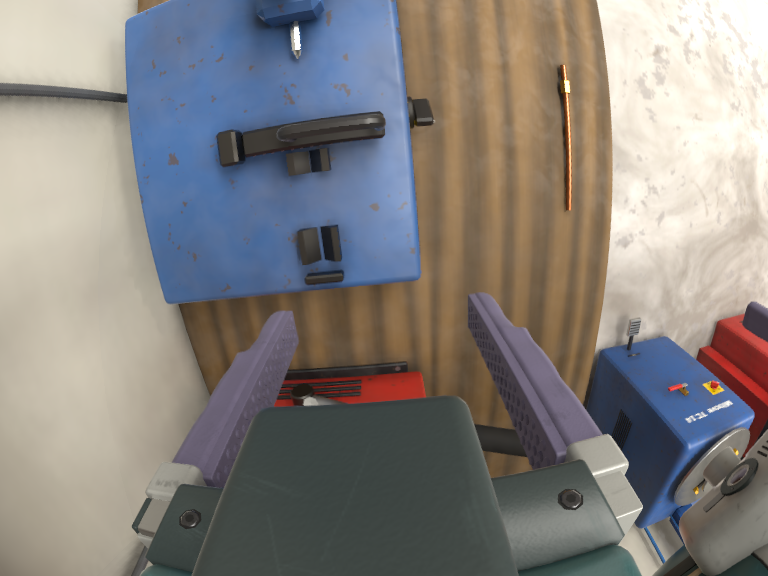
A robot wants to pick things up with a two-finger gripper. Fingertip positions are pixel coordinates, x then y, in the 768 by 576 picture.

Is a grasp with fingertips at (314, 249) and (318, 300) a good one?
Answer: Yes

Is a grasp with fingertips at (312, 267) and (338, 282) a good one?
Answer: No

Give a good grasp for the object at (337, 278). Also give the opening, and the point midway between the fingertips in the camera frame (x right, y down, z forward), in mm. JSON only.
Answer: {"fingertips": [[323, 260], [327, 289]], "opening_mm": 31, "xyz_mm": [-61, -13, 372]}

